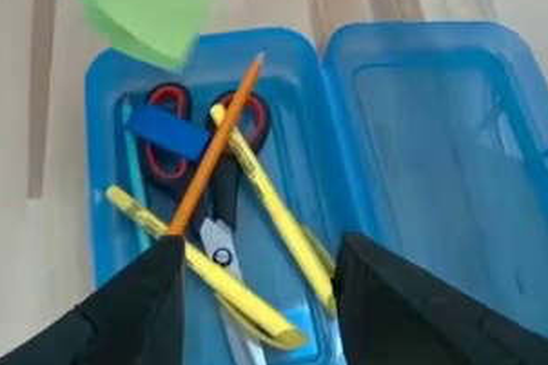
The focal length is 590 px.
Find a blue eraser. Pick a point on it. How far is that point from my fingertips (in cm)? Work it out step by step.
Where the fingertips would meet: at (264, 259), depth ≈ 10.9 cm
Blue eraser: at (175, 133), depth ≈ 35.0 cm
Ahead = object depth − fingertip depth = 35.0 − 10.9 = 24.1 cm
Right of the fingertips ≈ -3.0 cm
Down from the fingertips ≈ -3.4 cm
Total distance = √(ahead² + right² + down²) = √(24.1² + (-3.0)² + (-3.4)²) = 24.5 cm
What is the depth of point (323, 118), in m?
0.35
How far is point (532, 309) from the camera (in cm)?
32.2
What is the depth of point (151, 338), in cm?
7.0
